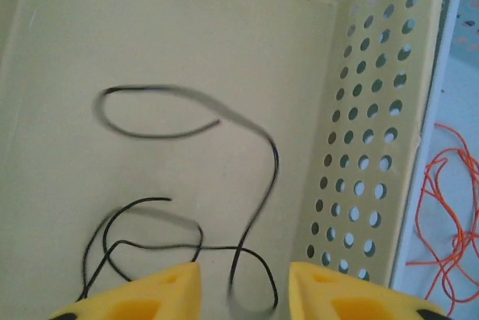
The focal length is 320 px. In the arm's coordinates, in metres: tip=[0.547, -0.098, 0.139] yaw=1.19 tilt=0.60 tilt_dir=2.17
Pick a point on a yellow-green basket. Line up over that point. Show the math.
Yellow-green basket: at (368, 125)
Going straight down, the gripper lands at: (180, 223)
Error right in the picture ≈ 0.097 m
Error up in the picture ≈ 0.057 m
Picture right, in the arm's axes = (cos(yaw), sin(yaw)) = (cos(1.19), sin(1.19)) = (0.372, 0.928)
Picture up, in the arm's axes = (-sin(yaw), cos(yaw)) = (-0.928, 0.372)
Move = error right × picture right + error up × picture up = 0.097 × (0.372, 0.928) + 0.057 × (-0.928, 0.372) = (-0.017, 0.111) m
Target = tip + move = (0.547, -0.098) + (-0.017, 0.111) = (0.530, 0.013) m
Length of the move = √((-0.017)² + 0.111²) = 0.112 m
Lined up already (within 0.02 m)? 0.112 ≥ 0.02, so no
